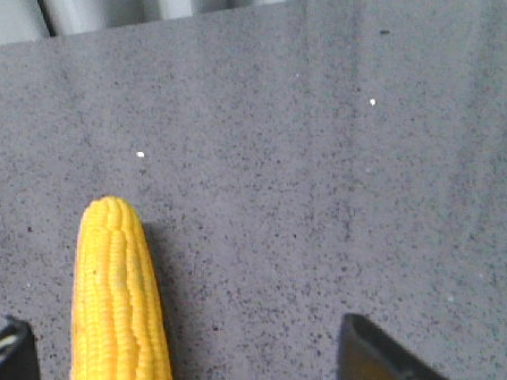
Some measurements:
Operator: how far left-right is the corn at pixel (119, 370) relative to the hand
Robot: Approximately 2.8cm to the left.
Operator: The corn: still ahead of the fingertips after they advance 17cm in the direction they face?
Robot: nope
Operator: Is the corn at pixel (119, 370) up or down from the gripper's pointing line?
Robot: Move the gripper down.
